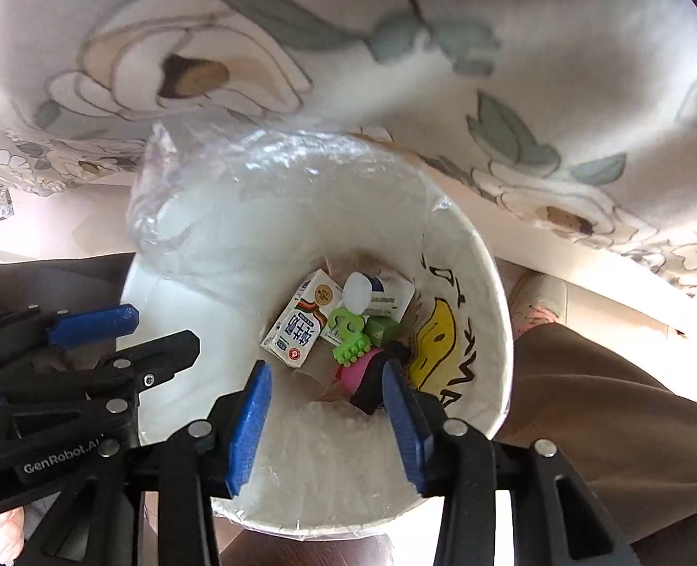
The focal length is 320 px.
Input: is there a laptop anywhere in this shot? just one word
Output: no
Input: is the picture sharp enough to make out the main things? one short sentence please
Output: yes, it's mostly clear, though some of the small print is hard to read.
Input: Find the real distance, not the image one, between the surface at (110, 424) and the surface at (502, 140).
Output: In the real scene, the surface at (110, 424) and the surface at (502, 140) are separated by 5.3 inches, point to point.
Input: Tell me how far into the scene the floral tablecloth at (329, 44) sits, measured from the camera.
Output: The floral tablecloth at (329, 44) is at a depth of 2.0 inches.
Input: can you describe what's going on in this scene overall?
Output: the camera looks down into a round white bin with a clear plastic liner and a few small items at the bottom, including a little box and some green pieces. black gripper jaws with blue pads reach in over the near side. flowered fabric hangs across the top, and someone's brown-trousered leg and shoe show on the right.
